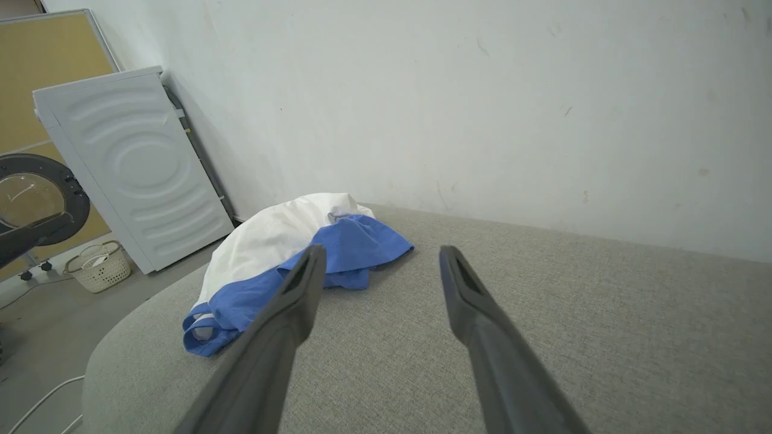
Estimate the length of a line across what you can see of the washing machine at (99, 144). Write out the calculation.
True size ≈ 66.1 cm
Opposite edges: (86, 78), (120, 242)
Apparent size = sqrt((120 - 86)^2 + (242 - 78)^2) = 167 px
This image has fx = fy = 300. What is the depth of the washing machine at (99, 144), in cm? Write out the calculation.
Depth = focal length * true size / apparent size = 300 * 66.1 / 167 = 118.7 cm
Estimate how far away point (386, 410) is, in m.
0.20
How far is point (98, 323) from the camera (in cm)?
116.3
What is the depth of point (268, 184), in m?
1.26
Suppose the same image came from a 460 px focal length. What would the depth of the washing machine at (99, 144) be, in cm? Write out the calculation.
Depth = focal length * true size / apparent size = 460 * 66.1 / 167 = 182.1 cm
